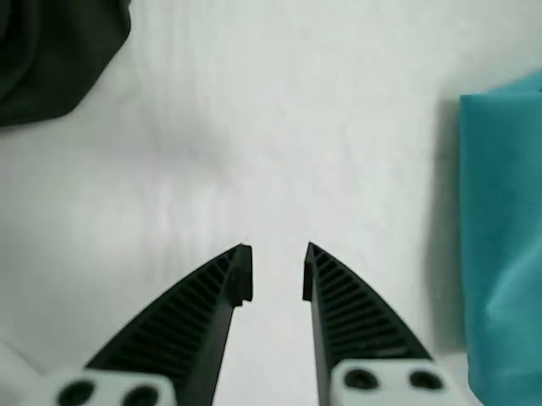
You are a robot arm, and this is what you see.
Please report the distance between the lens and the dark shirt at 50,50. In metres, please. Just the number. 0.132
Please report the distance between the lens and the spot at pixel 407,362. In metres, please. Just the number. 0.079
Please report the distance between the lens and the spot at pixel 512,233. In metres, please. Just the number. 0.152
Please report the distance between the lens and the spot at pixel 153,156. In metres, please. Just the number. 0.158
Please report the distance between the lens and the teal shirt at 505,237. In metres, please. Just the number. 0.154
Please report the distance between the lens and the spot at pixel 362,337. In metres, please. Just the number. 0.088
